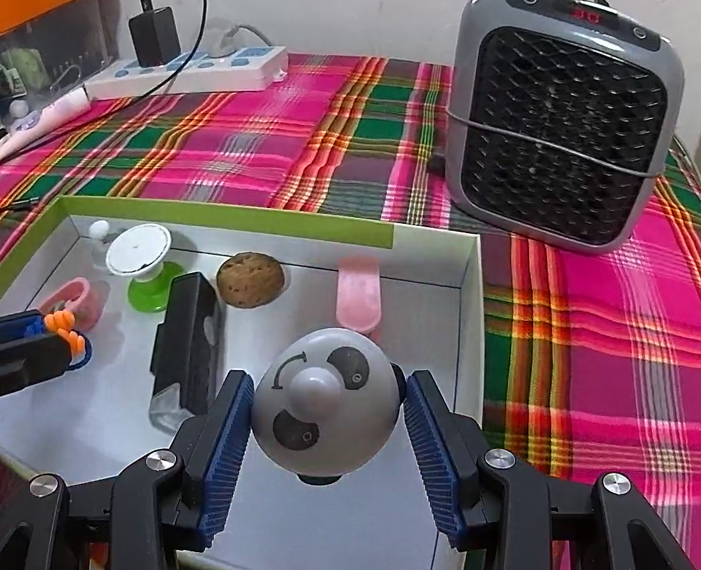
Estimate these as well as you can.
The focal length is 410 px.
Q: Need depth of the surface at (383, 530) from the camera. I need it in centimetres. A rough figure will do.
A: about 12 centimetres
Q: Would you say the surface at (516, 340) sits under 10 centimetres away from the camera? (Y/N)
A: N
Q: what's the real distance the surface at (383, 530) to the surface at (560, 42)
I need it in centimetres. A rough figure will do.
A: about 20 centimetres
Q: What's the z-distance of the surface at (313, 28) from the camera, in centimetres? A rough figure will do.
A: about 46 centimetres
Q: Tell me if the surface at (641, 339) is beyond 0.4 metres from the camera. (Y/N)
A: N
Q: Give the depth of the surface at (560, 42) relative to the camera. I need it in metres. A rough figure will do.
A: about 0.13 metres
